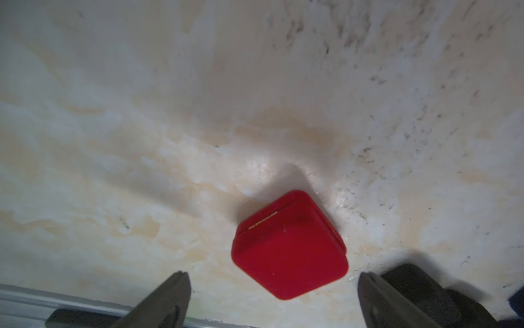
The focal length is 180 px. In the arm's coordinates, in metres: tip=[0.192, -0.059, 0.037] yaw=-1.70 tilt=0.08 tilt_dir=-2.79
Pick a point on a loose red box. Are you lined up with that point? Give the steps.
Loose red box: at (289, 246)
Going straight down, the gripper lands at: (267, 259)
Offset right in the picture: about 0.012 m
Offset up in the picture: about 0.010 m
Picture right, in the arm's axes = (cos(yaw), sin(yaw)) = (cos(-1.70), sin(-1.70)) = (-0.129, -0.992)
Picture up, in the arm's axes = (-sin(yaw), cos(yaw)) = (0.992, -0.129)
Move = offset right * picture right + offset up * picture up = 0.012 * (-0.129, -0.992) + 0.010 * (0.992, -0.129) = (0.008, -0.013) m
Goal = tip + move = (0.192, -0.059) + (0.008, -0.013) = (0.200, -0.072) m
Length of the move = sqrt(0.008^2 + (-0.013)^2) = 0.015 m
Lined up (within 0.02 m)? 0.015 < 0.02, so yes
